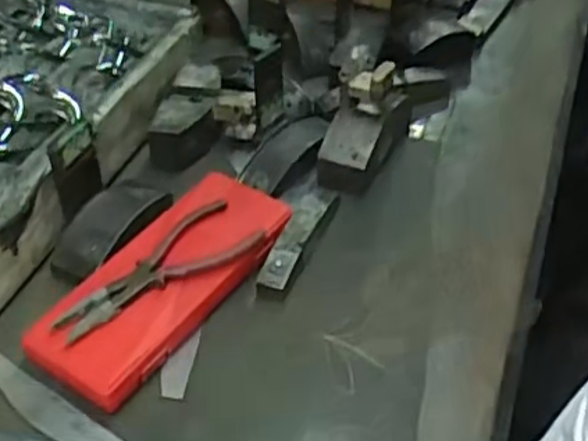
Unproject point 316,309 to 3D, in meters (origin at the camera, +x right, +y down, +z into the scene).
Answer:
(0.019, 0.076, 0.700)

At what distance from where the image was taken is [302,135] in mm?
881

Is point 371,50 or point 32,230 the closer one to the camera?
point 32,230

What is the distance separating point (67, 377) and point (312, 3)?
646 millimetres

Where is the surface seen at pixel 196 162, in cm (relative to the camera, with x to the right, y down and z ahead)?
(-10.4, -6.2, 86.7)

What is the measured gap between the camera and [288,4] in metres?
1.039

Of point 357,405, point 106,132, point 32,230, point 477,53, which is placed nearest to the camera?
point 357,405

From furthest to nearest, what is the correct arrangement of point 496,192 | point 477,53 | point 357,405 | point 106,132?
1. point 477,53
2. point 496,192
3. point 106,132
4. point 357,405

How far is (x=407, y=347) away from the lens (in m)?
0.662

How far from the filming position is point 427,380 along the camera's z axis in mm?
646

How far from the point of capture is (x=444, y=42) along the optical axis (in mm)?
1012

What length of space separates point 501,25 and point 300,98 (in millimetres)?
353

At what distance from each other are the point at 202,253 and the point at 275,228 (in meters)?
0.074

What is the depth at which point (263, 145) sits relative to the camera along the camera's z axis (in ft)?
2.801

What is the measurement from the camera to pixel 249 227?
0.737 meters

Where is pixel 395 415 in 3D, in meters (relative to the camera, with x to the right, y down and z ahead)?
(0.077, 0.148, 0.629)

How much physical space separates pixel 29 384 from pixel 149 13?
1.551ft

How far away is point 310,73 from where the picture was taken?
96.5 cm

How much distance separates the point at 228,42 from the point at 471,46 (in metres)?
0.313

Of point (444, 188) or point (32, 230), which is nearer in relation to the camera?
point (32, 230)

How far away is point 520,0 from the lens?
1.162 meters

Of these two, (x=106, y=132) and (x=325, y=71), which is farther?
(x=325, y=71)

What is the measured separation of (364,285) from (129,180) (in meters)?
0.264
